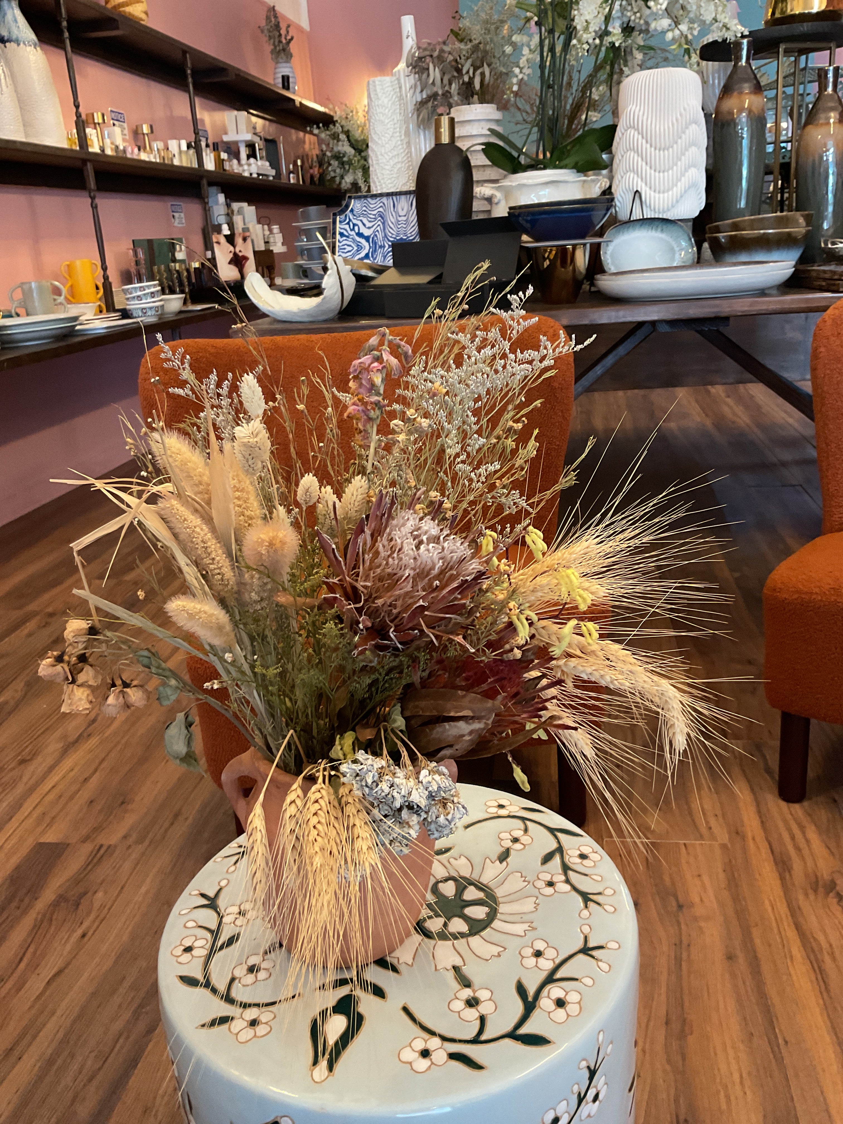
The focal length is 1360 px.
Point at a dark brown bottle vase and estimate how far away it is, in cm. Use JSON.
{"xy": [443, 183], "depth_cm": 234.0}
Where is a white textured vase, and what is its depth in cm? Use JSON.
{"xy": [411, 96], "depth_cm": 263.0}
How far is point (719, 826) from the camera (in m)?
1.775
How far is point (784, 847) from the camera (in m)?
1.728
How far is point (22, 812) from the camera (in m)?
1.903
